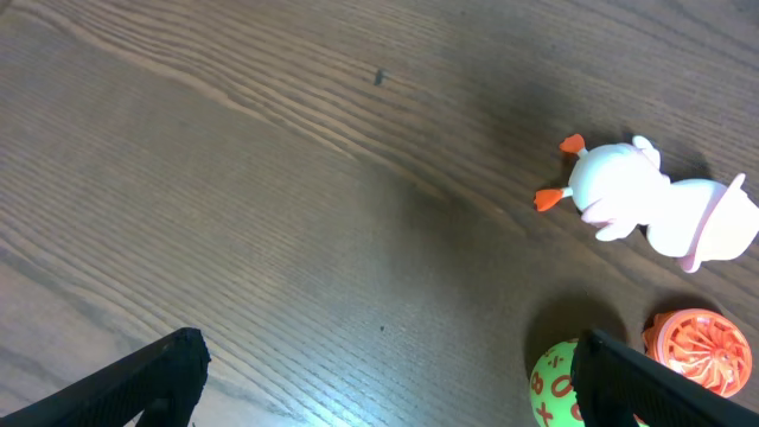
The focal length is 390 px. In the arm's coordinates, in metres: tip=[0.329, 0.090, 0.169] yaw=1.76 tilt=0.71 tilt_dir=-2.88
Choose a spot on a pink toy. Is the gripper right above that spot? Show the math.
Pink toy: at (700, 214)
Where the gripper would land: (394, 326)
Gap right in the image ≈ 0.183 m
Gap up in the image ≈ 0.068 m
Image right, in the arm's axes = (cos(yaw), sin(yaw)) = (cos(1.76), sin(1.76)) = (-0.188, 0.982)
Image up, in the arm's axes = (-sin(yaw), cos(yaw)) = (-0.982, -0.188)
Move = gap right · image right + gap up · image up = 0.183 · (-0.188, 0.982) + 0.068 · (-0.982, -0.188) = (-0.101, 0.167) m
New position = tip + move = (0.329, 0.090) + (-0.101, 0.167) = (0.228, 0.257) m
Length of the move = √((-0.101)² + 0.167²) = 0.195 m
Lined up (within 0.02 m)? 0.195 ≥ 0.02, so no
